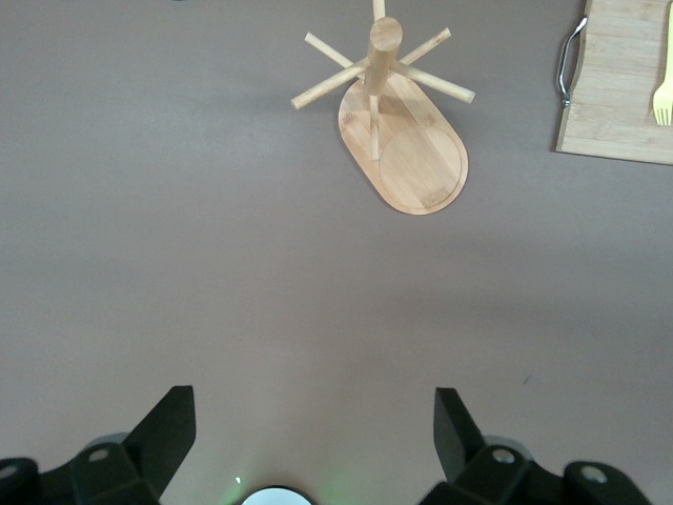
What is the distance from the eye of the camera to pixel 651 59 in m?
0.550

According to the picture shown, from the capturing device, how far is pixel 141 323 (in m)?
0.662

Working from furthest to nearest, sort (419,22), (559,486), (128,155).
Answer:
(128,155) > (419,22) > (559,486)

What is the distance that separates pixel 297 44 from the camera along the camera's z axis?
57.5 cm

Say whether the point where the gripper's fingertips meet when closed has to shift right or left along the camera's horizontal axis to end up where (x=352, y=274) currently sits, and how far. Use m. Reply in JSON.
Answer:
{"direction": "right", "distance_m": 0.030}

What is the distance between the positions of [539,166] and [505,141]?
6.4 centimetres

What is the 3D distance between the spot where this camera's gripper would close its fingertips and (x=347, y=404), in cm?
54.7

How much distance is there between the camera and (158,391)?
2.247 ft

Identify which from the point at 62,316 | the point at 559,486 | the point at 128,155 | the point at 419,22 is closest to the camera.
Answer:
the point at 559,486

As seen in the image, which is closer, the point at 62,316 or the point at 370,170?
the point at 370,170

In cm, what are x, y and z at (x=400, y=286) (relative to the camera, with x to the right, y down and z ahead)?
(9.4, 4.6, 63.8)

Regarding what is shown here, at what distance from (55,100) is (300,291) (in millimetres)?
463

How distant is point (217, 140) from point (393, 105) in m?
0.263

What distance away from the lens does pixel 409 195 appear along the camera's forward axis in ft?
1.977

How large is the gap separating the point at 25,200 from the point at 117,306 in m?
0.213

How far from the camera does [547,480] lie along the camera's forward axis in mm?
102

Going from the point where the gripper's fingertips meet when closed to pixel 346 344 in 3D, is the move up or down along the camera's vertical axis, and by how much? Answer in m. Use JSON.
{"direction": "down", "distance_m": 0.079}

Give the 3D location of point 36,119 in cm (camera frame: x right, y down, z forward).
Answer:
(-45.5, -20.6, 60.5)

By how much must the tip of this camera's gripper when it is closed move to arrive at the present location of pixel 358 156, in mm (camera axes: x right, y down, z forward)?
(37, -209, 429)

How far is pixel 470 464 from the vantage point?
0.344 feet

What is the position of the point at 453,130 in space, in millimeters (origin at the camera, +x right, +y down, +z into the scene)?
(163, -180, 581)

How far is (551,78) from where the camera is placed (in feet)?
1.882

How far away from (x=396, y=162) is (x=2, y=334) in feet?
2.299

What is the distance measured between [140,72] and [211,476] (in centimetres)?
67.0

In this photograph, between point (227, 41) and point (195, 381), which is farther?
point (195, 381)

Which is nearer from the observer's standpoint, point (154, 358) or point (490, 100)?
point (490, 100)

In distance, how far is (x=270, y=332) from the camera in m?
0.659
